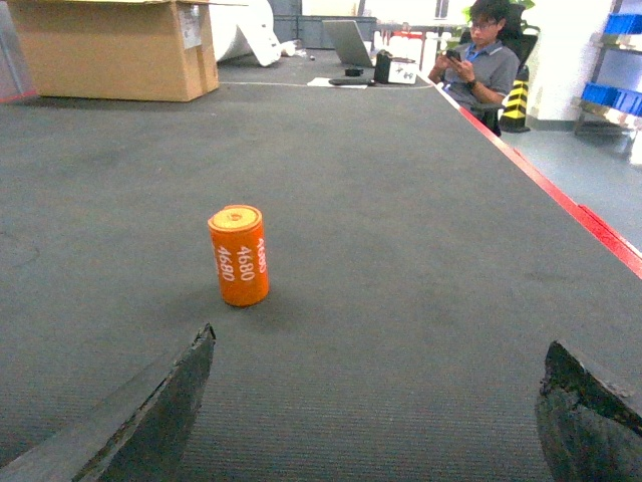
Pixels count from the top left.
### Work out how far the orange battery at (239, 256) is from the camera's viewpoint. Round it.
0.34 m

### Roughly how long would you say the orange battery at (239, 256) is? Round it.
0.09 m

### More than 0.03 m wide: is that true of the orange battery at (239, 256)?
Yes

